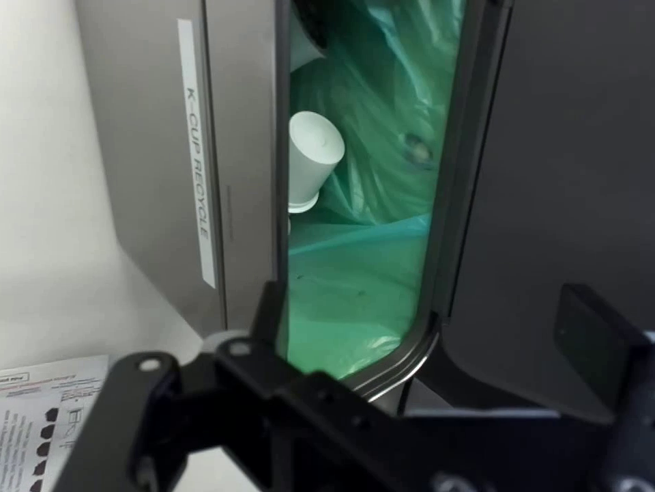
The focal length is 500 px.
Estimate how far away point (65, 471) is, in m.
0.080
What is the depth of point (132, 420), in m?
0.090
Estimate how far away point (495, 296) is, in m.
0.267
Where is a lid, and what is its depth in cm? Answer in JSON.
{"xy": [589, 150], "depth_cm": 21.4}
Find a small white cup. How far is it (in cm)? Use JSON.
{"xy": [316, 154], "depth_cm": 28.8}
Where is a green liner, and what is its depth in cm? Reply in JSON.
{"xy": [357, 294], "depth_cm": 31.2}
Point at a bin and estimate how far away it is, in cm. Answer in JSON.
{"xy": [159, 137], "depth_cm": 24.5}
